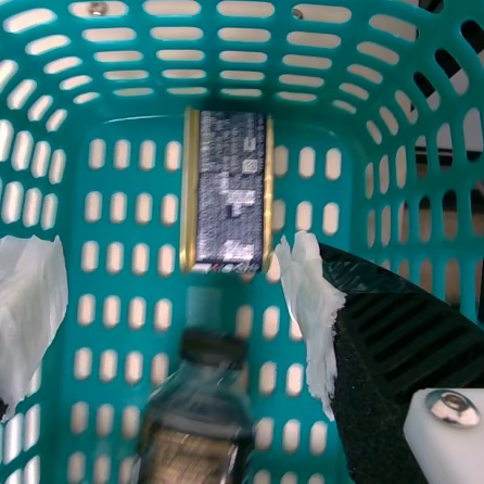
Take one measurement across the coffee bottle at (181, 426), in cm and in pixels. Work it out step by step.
Physical span: about 5.9 cm
Opposite edges: (143, 420), (252, 438)
Span in the image = sqrt((252 - 143)^2 + (438 - 420)^2) = 110 px
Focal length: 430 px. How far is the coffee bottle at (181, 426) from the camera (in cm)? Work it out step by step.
Depth = focal length * physical span / span in the image = 430 * 5.9 / 110 = 23.1 cm
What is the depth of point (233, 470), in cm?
22.0
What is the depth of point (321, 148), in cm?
28.9
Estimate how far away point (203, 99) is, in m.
0.277
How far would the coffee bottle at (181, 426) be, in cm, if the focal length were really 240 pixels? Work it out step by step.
Depth = focal length * physical span / span in the image = 240 * 5.9 / 110 = 12.9 cm
